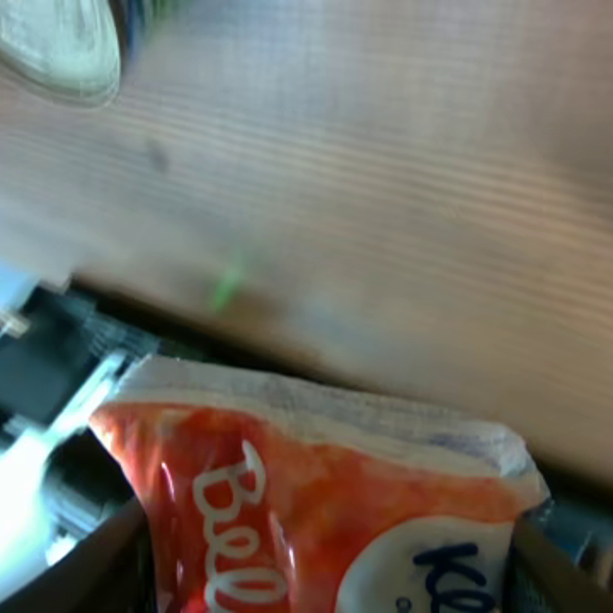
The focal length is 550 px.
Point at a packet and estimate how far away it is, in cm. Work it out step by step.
Position in the image: (334, 499)
Edges: (134, 483), (546, 490)
Span in the image = √((546 − 134)² + (490 − 483)²) = 412 px
Real span ≈ 6.4 cm
Distance from the camera = focal length × real span ÷ span in the image = 550 × 6.4 ÷ 412 = 8.5 cm
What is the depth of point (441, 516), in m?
0.08
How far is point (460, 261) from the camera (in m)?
0.19
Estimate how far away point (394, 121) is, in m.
0.15
